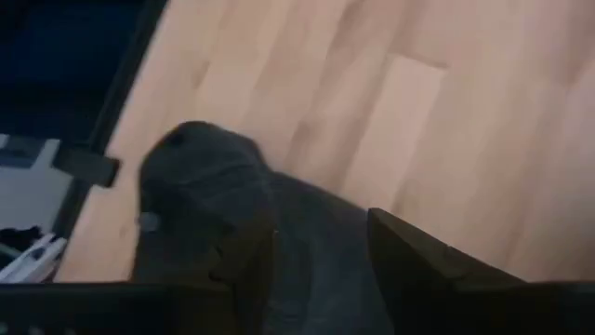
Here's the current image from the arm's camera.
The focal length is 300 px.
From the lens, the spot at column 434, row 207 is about 9.0 in away.
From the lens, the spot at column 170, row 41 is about 10.2 in away.
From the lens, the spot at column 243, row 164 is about 7.1 in away.
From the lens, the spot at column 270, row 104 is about 9.7 in away.
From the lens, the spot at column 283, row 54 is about 9.8 in away.
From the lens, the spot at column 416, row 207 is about 9.0 in away.
